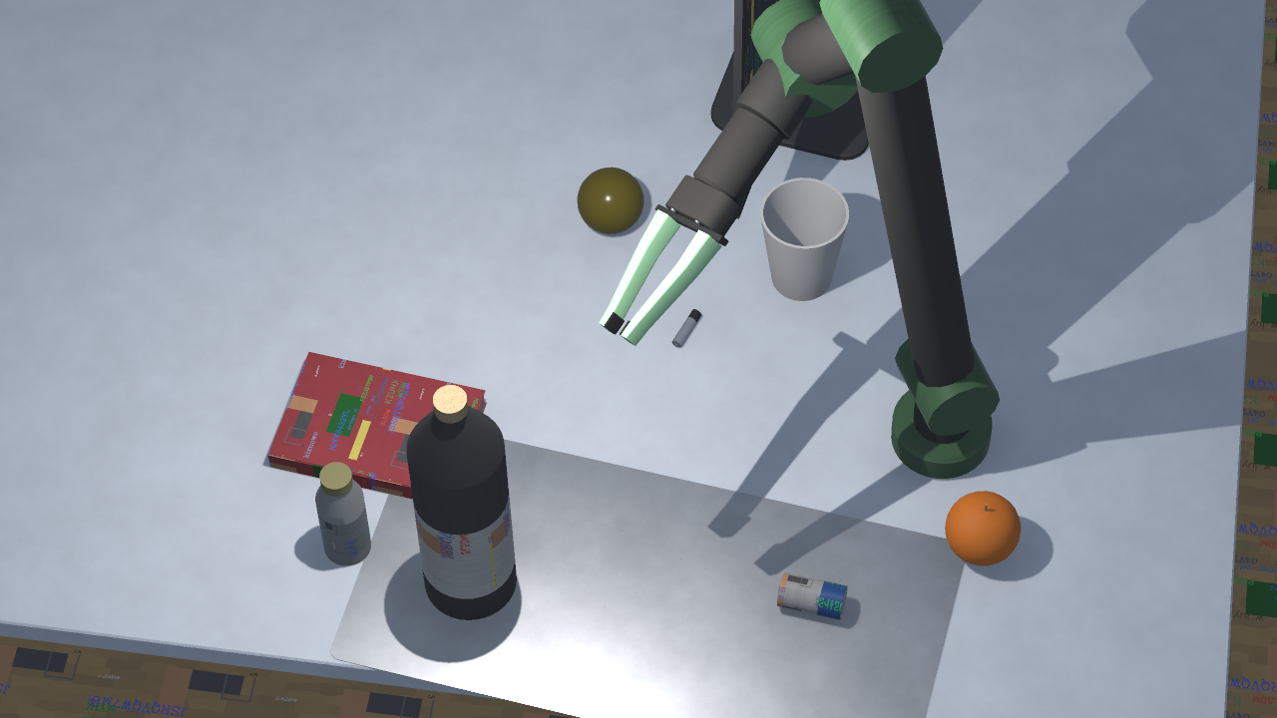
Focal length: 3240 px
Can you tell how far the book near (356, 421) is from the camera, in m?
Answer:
approx. 3.17 m
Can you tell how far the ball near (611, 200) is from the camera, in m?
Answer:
approx. 3.27 m
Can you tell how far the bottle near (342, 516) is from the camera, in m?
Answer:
approx. 3.03 m
